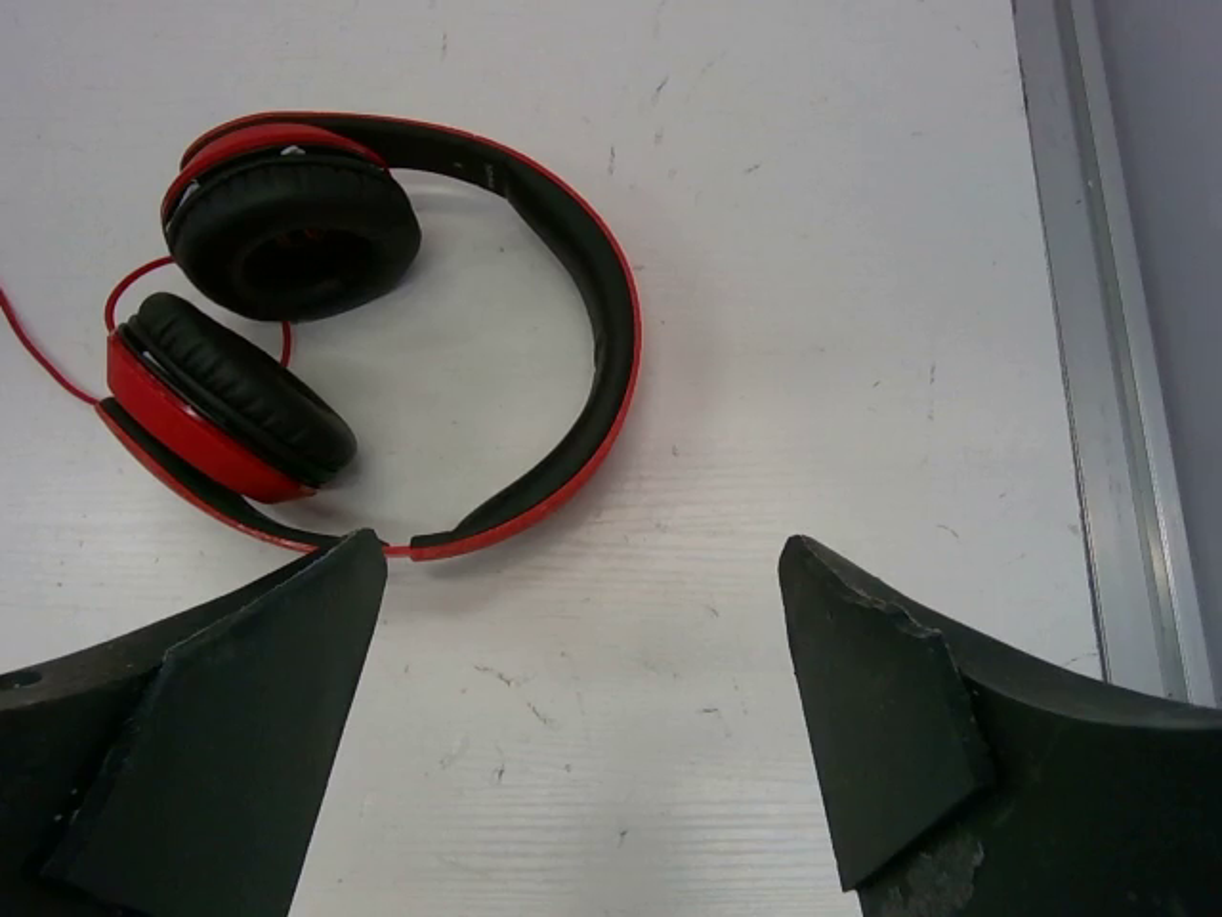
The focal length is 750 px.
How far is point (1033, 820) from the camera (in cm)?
6.5
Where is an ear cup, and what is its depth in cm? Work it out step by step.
Pixel: (270, 205)
Edge pixels: (169, 240), (419, 233)
Size in the image = √((419 - 169)² + (240 - 233)²) = 250 px
Actual size ≈ 8.7 cm
Depth = focal length · actual size / size in the image = 750 · 8.7 / 250 = 26.1 cm
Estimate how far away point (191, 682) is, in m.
0.083
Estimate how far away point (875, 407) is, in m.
0.307
